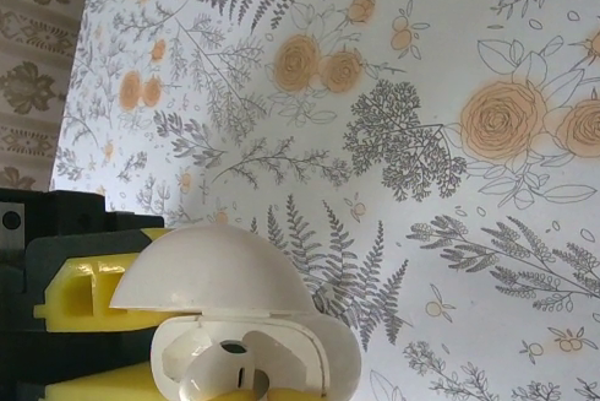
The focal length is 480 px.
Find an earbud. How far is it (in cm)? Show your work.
Pixel: (223, 369)
Endpoints: (180, 383), (253, 359)
Size in the image = √((253 - 180)² + (383 - 359)²) = 77 px
Actual size ≈ 1.5 cm
Depth = focal length · actual size / size in the image = 480 · 1.5 / 77 = 9.4 cm
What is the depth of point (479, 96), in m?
0.248
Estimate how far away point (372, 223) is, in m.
0.289
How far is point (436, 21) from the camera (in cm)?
26.6
